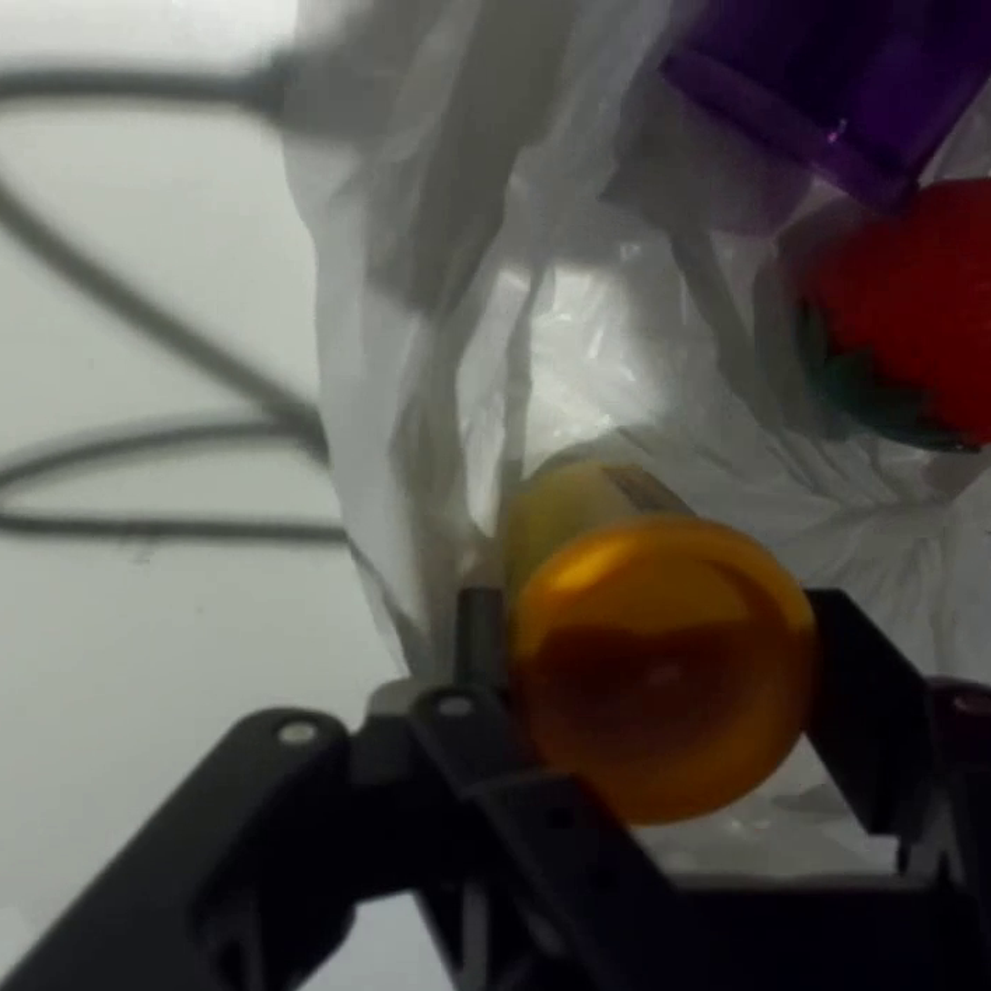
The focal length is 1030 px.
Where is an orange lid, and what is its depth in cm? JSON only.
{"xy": [665, 634], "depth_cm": 15.5}
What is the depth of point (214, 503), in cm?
22.1
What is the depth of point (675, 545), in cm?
14.8
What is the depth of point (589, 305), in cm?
20.2
